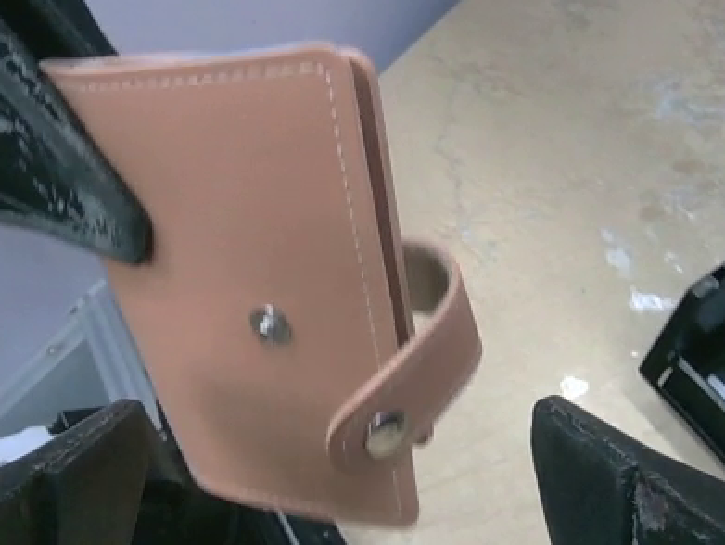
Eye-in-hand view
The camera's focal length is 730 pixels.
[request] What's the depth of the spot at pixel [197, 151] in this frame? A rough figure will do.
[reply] Roughly 132 millimeters
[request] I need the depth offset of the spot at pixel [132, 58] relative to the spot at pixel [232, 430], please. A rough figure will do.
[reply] Roughly -27 millimeters
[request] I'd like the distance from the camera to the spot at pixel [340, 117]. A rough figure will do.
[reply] Roughly 117 millimeters
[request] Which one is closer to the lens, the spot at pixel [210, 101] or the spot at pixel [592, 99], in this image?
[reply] The spot at pixel [210, 101]
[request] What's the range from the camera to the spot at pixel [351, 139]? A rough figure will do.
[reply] Roughly 118 millimeters
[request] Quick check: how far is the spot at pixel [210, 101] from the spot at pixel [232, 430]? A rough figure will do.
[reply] Roughly 76 millimeters
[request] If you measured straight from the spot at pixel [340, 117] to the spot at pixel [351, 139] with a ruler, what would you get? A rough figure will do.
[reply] Roughly 4 millimeters
